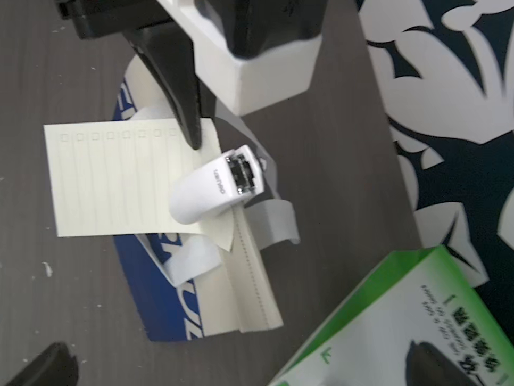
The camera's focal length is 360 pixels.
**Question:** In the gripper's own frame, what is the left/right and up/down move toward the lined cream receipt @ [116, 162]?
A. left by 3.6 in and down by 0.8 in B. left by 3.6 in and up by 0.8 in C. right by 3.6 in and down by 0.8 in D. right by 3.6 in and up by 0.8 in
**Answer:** A.

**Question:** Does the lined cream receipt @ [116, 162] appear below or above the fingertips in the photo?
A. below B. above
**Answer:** B.

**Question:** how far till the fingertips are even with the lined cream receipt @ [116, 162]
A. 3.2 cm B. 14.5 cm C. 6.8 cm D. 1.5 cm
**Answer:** B.

